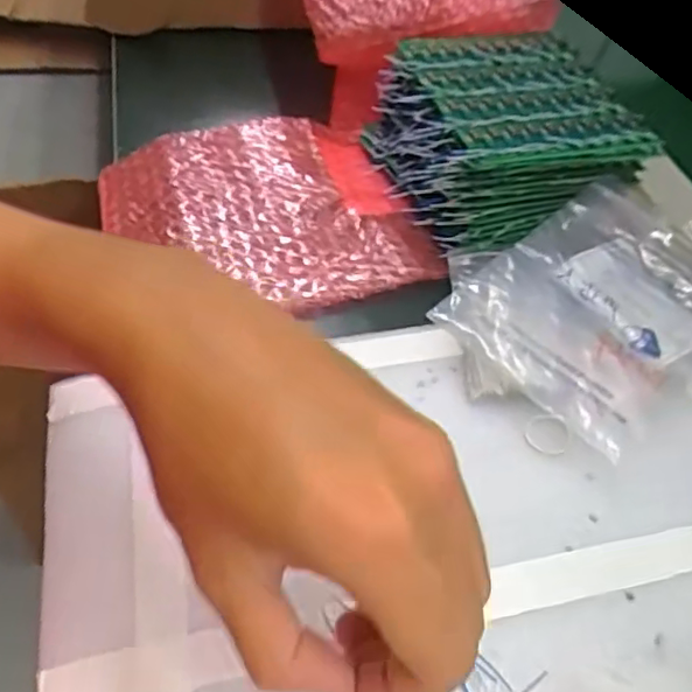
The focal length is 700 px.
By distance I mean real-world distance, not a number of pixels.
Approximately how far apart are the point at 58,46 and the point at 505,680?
2340 mm

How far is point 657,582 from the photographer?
28.8 centimetres

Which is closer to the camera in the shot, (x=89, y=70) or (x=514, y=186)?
(x=514, y=186)

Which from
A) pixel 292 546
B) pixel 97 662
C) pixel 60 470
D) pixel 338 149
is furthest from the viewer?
pixel 338 149

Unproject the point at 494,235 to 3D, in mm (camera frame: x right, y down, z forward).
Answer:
(90, -67, 425)

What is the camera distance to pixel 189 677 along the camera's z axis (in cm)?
25.1

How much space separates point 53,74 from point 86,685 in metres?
2.244

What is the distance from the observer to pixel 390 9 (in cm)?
47.4

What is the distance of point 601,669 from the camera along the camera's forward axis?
26.5cm

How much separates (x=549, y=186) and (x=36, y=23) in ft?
7.588

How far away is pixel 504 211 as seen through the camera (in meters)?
0.422

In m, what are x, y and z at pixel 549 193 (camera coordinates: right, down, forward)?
(0.122, -0.092, 0.420)

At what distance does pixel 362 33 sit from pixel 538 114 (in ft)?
0.489

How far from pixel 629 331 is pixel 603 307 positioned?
0.019 m

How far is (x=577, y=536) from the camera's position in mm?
300

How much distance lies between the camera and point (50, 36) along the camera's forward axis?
219.6 centimetres

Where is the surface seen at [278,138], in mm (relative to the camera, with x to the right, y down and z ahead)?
(-46, -141, 473)

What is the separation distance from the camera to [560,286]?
0.370m

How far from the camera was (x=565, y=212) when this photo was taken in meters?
0.398

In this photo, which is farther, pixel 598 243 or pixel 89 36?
pixel 89 36

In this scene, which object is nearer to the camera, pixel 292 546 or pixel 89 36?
pixel 292 546

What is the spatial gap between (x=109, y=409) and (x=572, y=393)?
0.219 meters

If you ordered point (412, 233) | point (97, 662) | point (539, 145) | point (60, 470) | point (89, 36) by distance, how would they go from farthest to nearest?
point (89, 36)
point (412, 233)
point (539, 145)
point (60, 470)
point (97, 662)
